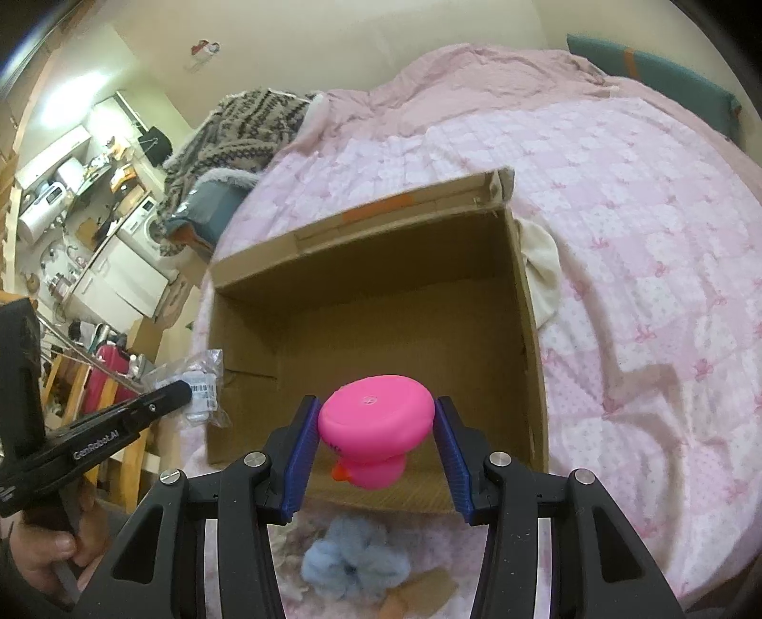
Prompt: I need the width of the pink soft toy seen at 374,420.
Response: 3.9 cm

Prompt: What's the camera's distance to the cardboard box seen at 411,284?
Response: 28.5 cm

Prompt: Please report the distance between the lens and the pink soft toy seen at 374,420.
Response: 9.8 cm

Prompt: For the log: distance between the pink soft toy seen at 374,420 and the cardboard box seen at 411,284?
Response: 20.4 cm

